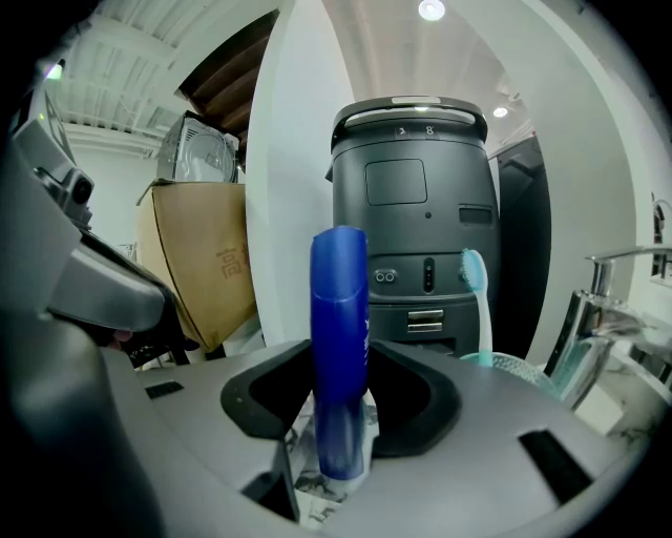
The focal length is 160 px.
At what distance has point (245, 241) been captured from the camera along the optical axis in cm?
45.8

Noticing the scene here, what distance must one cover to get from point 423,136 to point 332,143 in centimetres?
27.6

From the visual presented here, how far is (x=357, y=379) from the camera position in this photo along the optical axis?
0.232 ft

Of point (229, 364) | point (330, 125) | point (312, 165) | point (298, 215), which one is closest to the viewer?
point (229, 364)

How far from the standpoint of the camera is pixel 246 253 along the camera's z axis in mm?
464

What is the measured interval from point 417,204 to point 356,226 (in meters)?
0.170

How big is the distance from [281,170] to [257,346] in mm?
812

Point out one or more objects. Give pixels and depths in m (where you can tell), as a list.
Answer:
- blue bottle (338, 348): 0.071 m
- dark grey machine (415, 211): 0.371 m
- chrome faucet (594, 327)
- see-through cup (525, 371)
- light-blue toothbrush (484, 326)

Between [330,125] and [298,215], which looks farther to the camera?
[330,125]

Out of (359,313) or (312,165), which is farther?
(312,165)

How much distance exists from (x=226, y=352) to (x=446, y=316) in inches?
37.10

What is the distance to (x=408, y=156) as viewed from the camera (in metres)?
0.353

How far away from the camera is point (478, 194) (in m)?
0.330

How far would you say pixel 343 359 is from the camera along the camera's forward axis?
7.0 centimetres

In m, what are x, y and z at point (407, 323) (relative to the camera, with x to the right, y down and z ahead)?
(0.188, 0.167, 0.410)

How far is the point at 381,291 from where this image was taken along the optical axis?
0.422 metres

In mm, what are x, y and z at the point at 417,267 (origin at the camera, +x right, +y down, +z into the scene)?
(199, 10, 389)

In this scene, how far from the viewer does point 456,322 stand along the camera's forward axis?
1.244 feet
